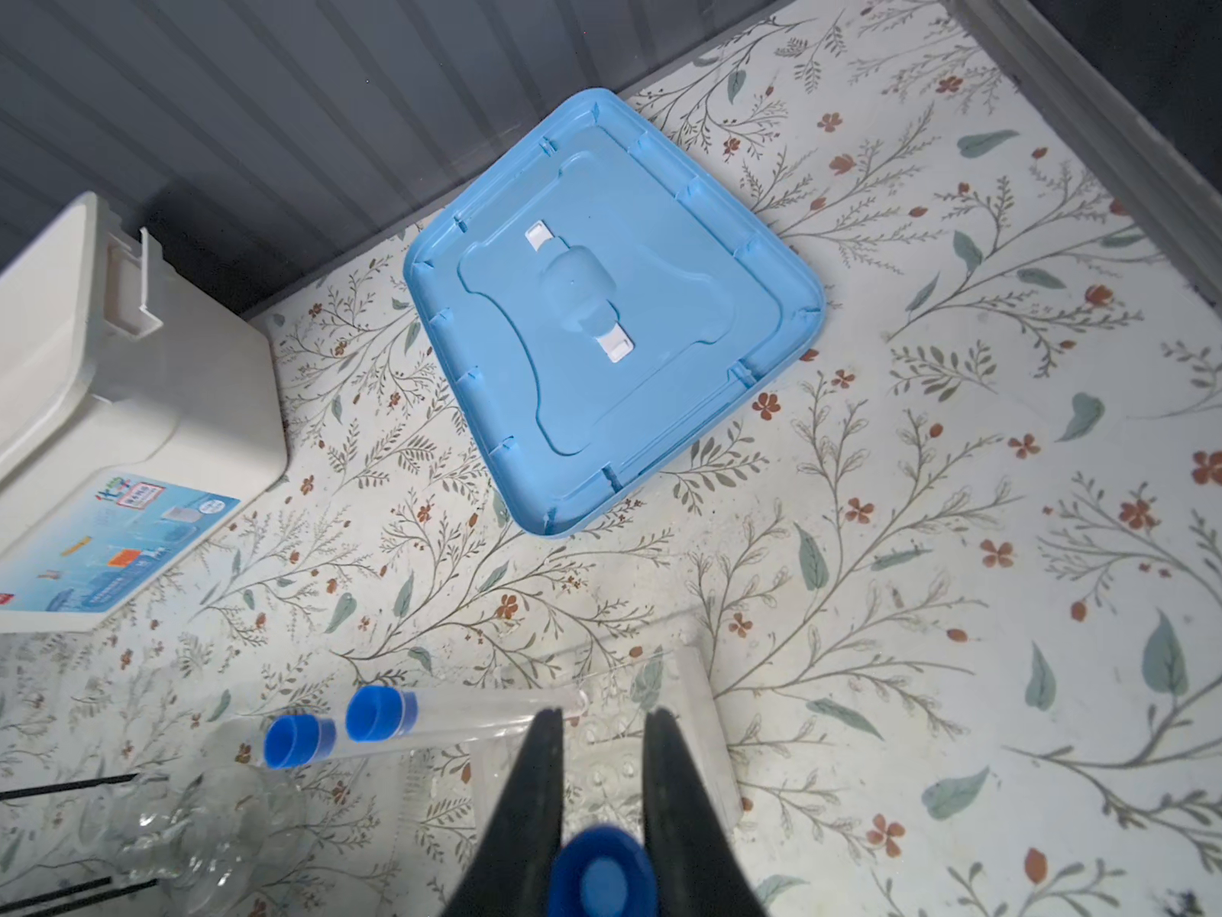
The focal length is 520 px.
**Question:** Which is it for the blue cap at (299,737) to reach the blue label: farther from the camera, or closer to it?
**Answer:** farther

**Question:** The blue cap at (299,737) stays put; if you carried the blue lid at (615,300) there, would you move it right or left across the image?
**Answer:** left

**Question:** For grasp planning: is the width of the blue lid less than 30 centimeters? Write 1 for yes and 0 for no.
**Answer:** 1

